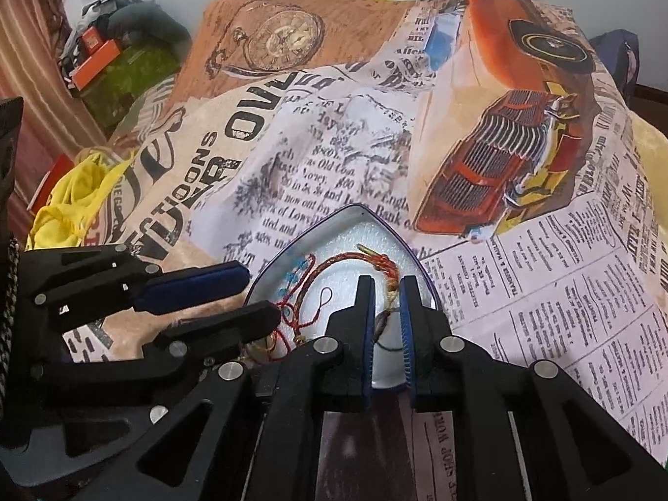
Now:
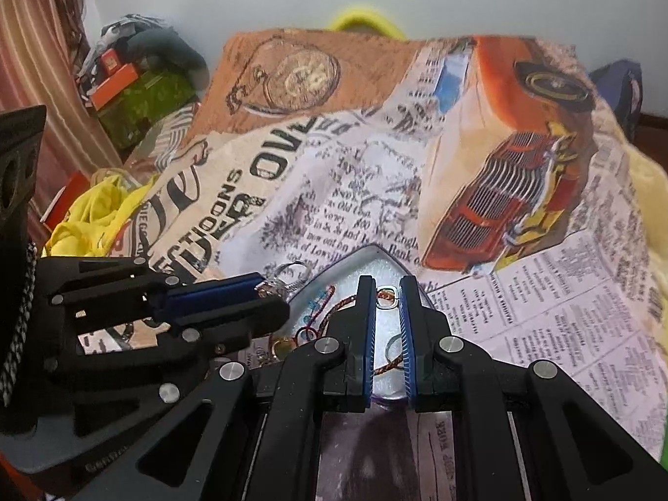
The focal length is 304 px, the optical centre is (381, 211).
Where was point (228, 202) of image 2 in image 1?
[202, 168]
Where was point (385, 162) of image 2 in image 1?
[371, 116]
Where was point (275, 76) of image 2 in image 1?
[257, 38]
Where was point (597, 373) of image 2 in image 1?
[611, 353]
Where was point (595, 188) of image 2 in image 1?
[600, 149]
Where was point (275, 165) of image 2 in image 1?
[251, 125]
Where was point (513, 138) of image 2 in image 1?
[510, 95]
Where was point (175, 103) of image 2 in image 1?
[158, 77]
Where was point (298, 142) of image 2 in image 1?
[276, 99]
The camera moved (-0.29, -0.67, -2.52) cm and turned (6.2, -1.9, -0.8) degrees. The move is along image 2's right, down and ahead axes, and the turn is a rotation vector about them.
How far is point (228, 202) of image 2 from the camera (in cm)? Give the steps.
Same point in image 1: (202, 168)
Lens distortion: too large to triangulate
Estimated depth ≈ 26.9 cm
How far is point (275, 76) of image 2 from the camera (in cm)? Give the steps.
Same point in image 1: (257, 38)
Lens distortion: too large to triangulate
Estimated depth ≈ 46.3 cm
